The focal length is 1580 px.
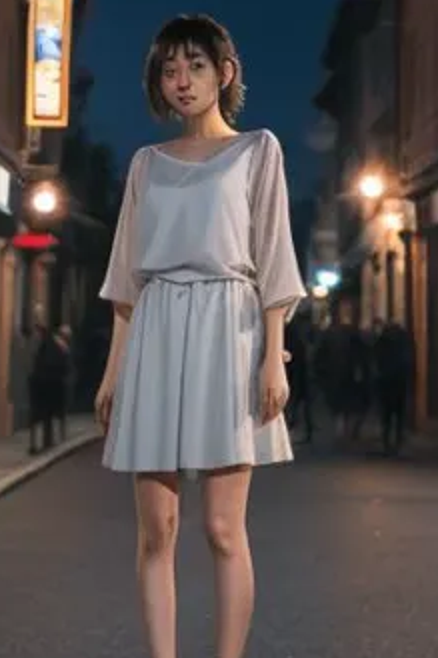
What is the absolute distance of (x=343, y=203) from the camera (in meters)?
49.4

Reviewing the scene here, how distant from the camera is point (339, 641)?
7517 mm

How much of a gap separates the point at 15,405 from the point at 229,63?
70.4ft

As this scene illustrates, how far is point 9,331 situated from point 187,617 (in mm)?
17276

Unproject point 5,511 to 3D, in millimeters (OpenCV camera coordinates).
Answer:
(-1906, 1614, 14198)

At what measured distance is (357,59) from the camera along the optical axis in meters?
46.8

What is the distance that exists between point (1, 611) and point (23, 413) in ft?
62.9

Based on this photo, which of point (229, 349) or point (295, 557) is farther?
point (295, 557)

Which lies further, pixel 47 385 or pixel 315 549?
pixel 47 385

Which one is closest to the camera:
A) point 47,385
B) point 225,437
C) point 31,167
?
point 225,437

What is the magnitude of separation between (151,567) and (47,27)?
22.6 m

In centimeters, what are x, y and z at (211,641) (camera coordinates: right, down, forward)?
(-4, 144, 745)

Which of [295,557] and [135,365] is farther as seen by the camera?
[295,557]

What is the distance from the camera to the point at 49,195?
26.8 meters

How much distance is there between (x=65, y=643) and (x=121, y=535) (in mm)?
4721

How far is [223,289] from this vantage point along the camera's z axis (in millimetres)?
4882

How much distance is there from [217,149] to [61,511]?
9.53 meters

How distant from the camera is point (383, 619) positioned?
8.25m

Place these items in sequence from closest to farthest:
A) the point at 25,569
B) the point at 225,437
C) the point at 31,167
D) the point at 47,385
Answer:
the point at 225,437
the point at 25,569
the point at 47,385
the point at 31,167

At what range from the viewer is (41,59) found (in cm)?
2655

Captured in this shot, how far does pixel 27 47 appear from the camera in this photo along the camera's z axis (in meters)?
27.1

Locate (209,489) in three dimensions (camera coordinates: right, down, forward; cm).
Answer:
(-3, 49, 494)

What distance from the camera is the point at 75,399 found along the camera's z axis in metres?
39.0
